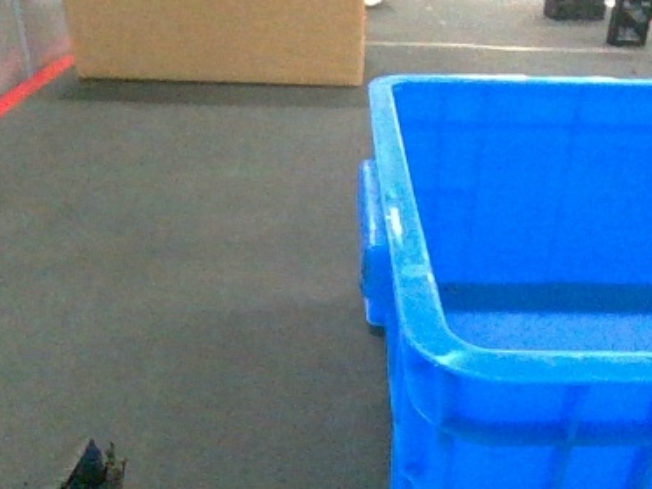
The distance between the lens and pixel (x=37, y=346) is 50.2 cm.
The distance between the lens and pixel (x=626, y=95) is 48.4 cm.
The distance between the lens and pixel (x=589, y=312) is 51.8 cm.
